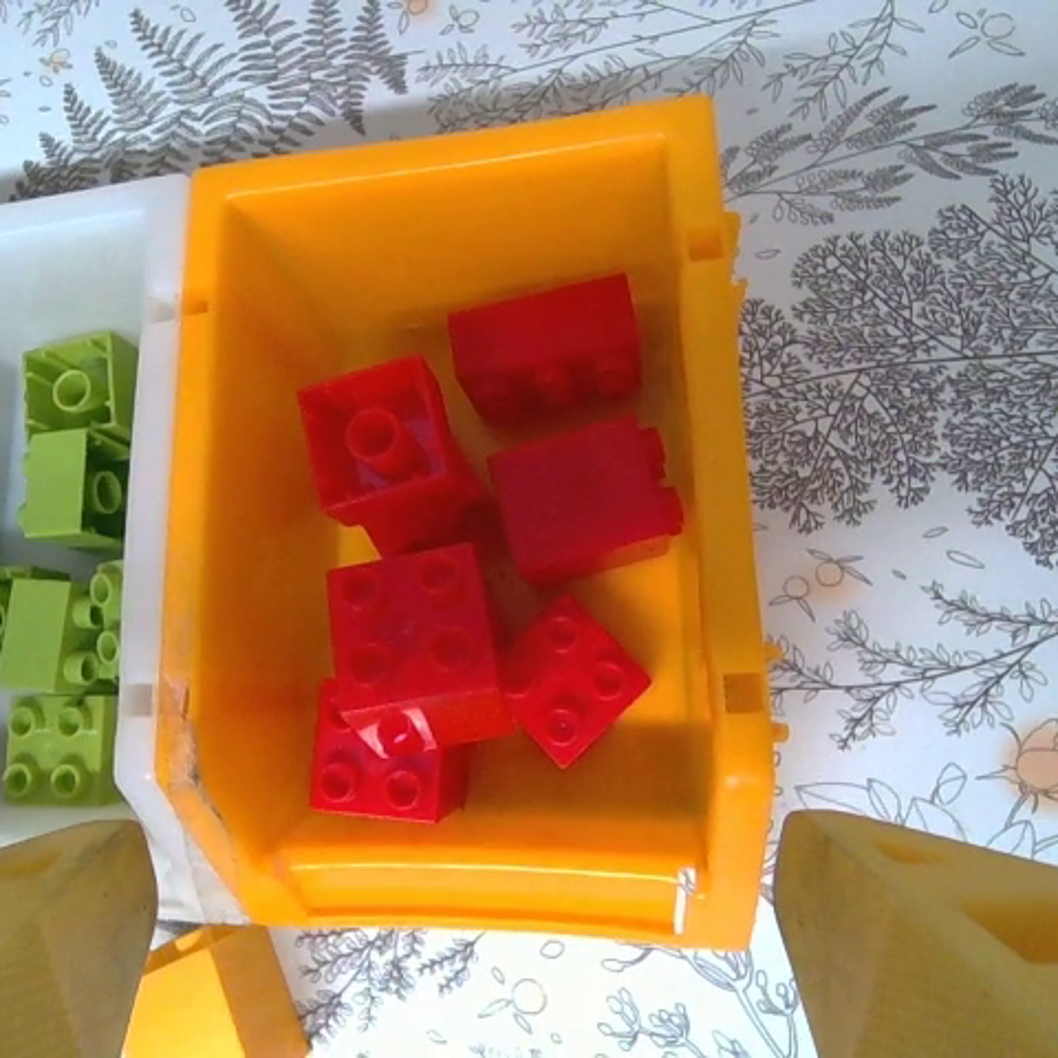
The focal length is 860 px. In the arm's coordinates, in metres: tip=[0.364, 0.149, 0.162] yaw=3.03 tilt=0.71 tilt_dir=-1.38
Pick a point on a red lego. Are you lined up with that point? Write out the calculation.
Red lego: pixel (567, 677)
Spot straight below the gripper: (593, 780)
Offset right in the picture ≈ -0.003 m
Offset up in the picture ≈ 0.026 m
Picture right, in the arm's axes = (cos(yaw), sin(yaw)) = (cos(3.03), sin(3.03)) = (-0.994, 0.111)
Picture up, in the arm's axes = (-sin(yaw), cos(yaw)) = (-0.111, -0.994)
Move = offset right × picture right + offset up × picture up = -0.003 × (-0.994, 0.111) + 0.026 × (-0.111, -0.994) = (0.000, -0.026) m
New position = tip + move = (0.364, 0.149) + (0.000, -0.026) = (0.364, 0.123) m
Distance to move = √(0.000² + (-0.026)²) = 0.026 m
Lined up (within 0.02 m)? 0.026 ≥ 0.02, so no
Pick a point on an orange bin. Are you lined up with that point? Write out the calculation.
Orange bin: pixel (331, 263)
Spot straight below the gripper: (593, 780)
Offset right in the picture ≈ -0.054 m
Offset up in the picture ≈ 0.130 m
Picture right, in the arm's axes = (cos(yaw), sin(yaw)) = (cos(3.03), sin(3.03)) = (-0.994, 0.111)
Picture up, in the arm's axes = (-sin(yaw), cos(yaw)) = (-0.111, -0.994)
Move = offset right × picture right + offset up × picture up = -0.054 × (-0.994, 0.111) + 0.130 × (-0.111, -0.994) = (0.039, -0.135) m
New position = tip + move = (0.364, 0.149) + (0.039, -0.135) = (0.403, 0.014) m
Distance to move = √(0.039² + (-0.135)²) = 0.141 m
Lined up (within 0.02 m)? 0.141 ≥ 0.02, so no
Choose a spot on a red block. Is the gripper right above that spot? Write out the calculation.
Red block: pixel (552, 351)
Spot straight below the gripper: (593, 780)
Offset right in the picture ≈ -0.001 m
Offset up in the picture ≈ 0.108 m
Picture right, in the arm's axes = (cos(yaw), sin(yaw)) = (cos(3.03), sin(3.03)) = (-0.994, 0.111)
Picture up, in the arm's axes = (-sin(yaw), cos(yaw)) = (-0.111, -0.994)
Move = offset right × picture right + offset up × picture up = -0.001 × (-0.994, 0.111) + 0.108 × (-0.111, -0.994) = (-0.011, -0.107) m
New position = tip + move = (0.364, 0.149) + (-0.011, -0.107) = (0.353, 0.042) m
Distance to move = √((-0.011)² + (-0.107)²) = 0.108 m
Lined up (within 0.02 m)? 0.108 ≥ 0.02, so no
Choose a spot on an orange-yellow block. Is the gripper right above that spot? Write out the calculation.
Orange-yellow block: pixel (214, 997)
Spot straight below the gripper: (593, 780)
Offset right in the picture ≈ -0.095 m
Offset up in the picture ≈ -0.051 m
Picture right, in the arm's axes = (cos(yaw), sin(yaw)) = (cos(3.03), sin(3.03)) = (-0.994, 0.111)
Picture up, in the arm's axes = (-sin(yaw), cos(yaw)) = (-0.111, -0.994)
Move = offset right × picture right + offset up × picture up = -0.095 × (-0.994, 0.111) + (-0.051) × (-0.111, -0.994) = (0.100, 0.040) m
New position = tip + move = (0.364, 0.149) + (0.100, 0.040) = (0.464, 0.189) m
Distance to move = √(0.100² + 0.040²) = 0.108 m
Lined up (within 0.02 m)? 0.108 ≥ 0.02, so no
